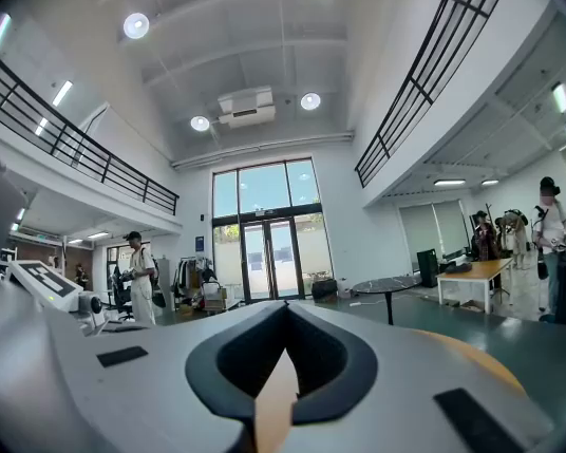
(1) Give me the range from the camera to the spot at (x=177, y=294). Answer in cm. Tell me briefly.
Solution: It's roughly 359 cm from the lens.
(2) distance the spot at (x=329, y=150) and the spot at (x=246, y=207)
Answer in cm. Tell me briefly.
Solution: Close to 304 cm.
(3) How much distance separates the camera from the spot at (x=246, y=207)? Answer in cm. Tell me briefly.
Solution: Somewhere near 457 cm.
